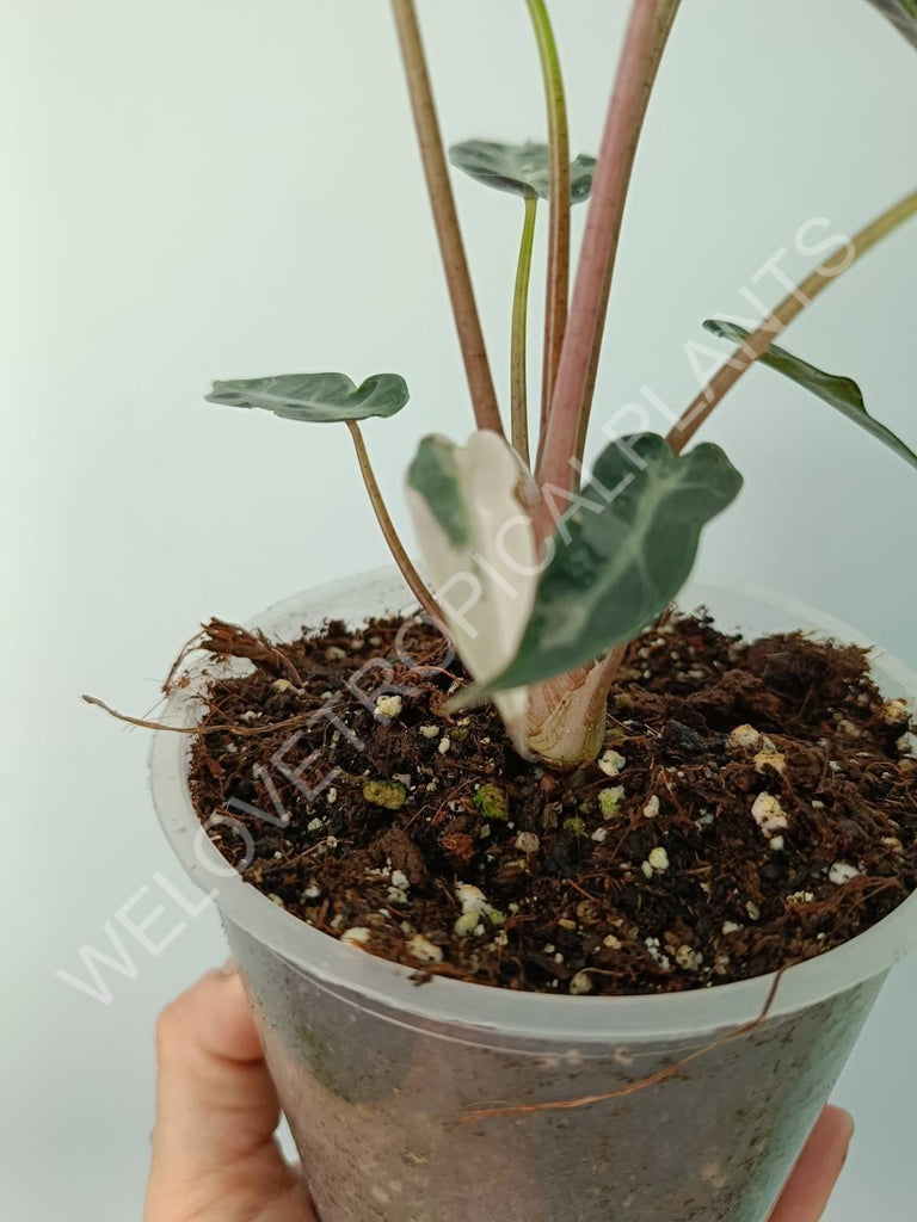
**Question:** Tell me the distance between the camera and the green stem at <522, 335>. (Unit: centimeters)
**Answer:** It's about 30.0 cm away.

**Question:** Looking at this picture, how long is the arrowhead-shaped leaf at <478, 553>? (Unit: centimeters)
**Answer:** Around 4.2 cm long.

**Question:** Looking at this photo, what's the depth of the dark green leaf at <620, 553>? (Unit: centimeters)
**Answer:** Around 21.3 cm.

